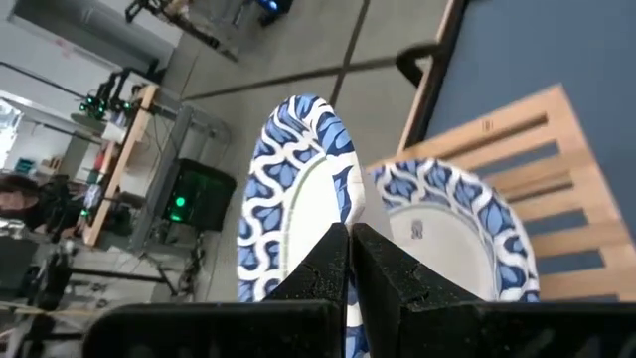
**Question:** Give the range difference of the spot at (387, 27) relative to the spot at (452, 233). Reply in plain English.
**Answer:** By about 1.59 m.

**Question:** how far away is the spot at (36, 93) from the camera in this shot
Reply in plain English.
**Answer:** I'd say 4.04 m.

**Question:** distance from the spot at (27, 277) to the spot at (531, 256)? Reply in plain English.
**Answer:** Roughly 3.27 m in a straight line.

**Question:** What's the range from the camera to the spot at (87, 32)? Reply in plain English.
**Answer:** 4.31 m from the camera.

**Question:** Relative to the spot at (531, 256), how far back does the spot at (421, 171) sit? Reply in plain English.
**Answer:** It's 0.07 m farther away.

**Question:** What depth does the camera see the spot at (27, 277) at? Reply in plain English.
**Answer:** Maybe 2.39 m.

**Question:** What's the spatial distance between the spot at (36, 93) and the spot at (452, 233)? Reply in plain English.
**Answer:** Just about 5.43 m.

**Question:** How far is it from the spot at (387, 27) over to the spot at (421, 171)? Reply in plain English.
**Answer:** My estimate is 1.83 m.

